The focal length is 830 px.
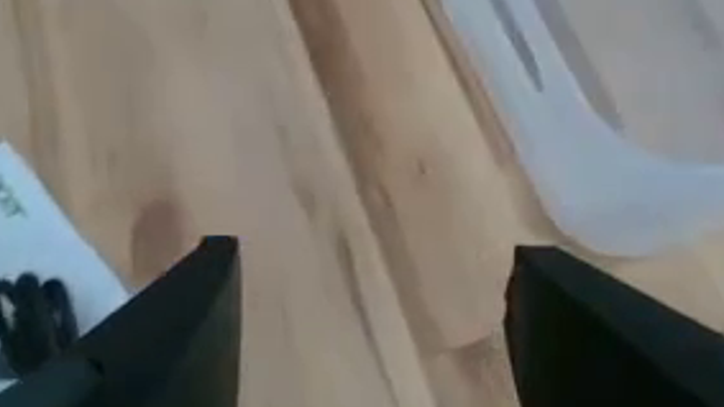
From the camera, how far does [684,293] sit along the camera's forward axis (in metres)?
0.245

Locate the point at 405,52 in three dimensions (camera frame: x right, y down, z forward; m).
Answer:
(0.015, -0.052, 0.281)

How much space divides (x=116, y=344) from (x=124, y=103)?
216 millimetres

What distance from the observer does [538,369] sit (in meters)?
0.096

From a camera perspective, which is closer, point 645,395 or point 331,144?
point 645,395

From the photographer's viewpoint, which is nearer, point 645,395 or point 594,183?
point 645,395

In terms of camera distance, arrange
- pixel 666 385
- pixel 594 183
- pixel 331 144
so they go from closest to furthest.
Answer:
pixel 666 385
pixel 594 183
pixel 331 144

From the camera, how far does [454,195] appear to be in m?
0.260

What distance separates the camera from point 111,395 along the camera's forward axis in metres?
0.065

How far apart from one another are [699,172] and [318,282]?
0.117 metres

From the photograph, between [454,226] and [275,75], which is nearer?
[454,226]

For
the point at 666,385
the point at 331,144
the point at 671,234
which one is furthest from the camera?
the point at 331,144

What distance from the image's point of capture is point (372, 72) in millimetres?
278

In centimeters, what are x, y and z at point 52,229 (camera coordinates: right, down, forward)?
(-9.3, 0.8, 24.3)

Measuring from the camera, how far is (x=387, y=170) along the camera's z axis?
26.4 cm

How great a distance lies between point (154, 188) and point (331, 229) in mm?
59

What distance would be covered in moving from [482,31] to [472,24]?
16 mm

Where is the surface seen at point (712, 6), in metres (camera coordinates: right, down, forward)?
(0.118, -0.067, 0.283)

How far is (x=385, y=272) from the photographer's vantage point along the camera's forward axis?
0.823 feet

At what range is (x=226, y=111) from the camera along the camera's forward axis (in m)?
0.275

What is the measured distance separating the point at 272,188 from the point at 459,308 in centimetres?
6.9

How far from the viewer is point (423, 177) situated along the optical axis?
0.262 metres

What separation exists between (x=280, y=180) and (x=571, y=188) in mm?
89
